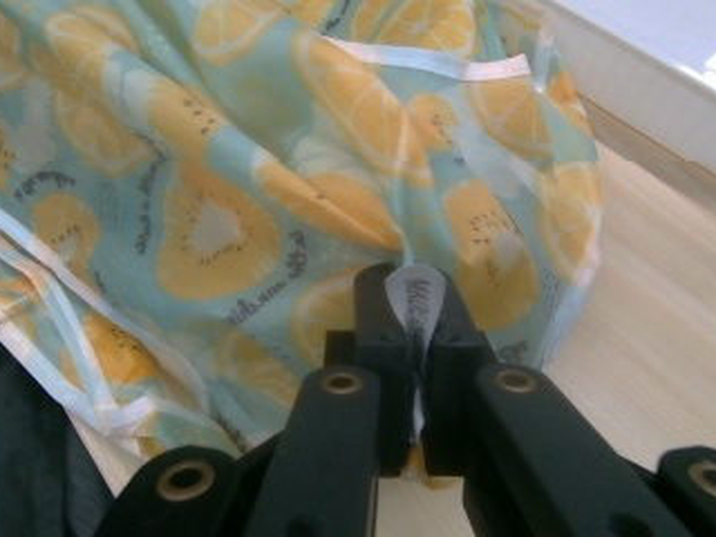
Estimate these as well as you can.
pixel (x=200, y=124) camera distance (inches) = 4.9
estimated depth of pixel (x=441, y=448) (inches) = 3.1
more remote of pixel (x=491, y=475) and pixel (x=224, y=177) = pixel (x=224, y=177)
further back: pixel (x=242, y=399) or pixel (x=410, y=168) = pixel (x=242, y=399)
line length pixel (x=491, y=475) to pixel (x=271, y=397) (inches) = 3.4
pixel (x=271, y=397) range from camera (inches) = 5.6
